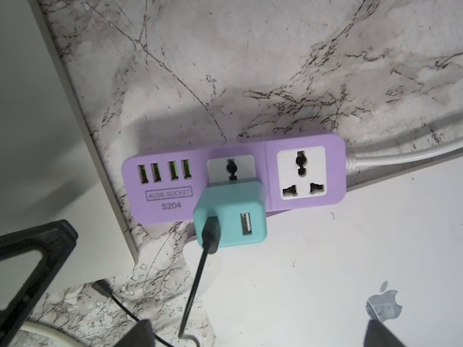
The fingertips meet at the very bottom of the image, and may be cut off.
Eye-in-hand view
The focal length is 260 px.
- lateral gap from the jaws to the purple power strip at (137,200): 3.6 inches to the left
